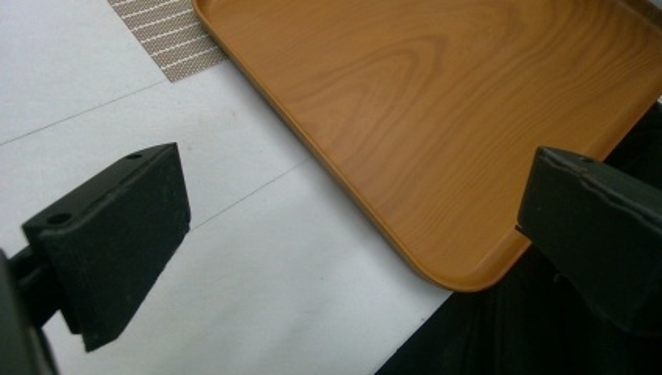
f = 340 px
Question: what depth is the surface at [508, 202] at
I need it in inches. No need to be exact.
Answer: 8 inches

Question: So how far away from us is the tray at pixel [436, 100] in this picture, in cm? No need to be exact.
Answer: 23 centimetres

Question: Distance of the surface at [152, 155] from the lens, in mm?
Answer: 78 millimetres

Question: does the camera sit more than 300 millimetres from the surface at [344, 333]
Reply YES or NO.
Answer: NO

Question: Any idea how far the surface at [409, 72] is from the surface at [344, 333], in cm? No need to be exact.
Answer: 18 centimetres

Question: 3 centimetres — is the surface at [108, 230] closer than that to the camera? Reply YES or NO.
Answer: NO

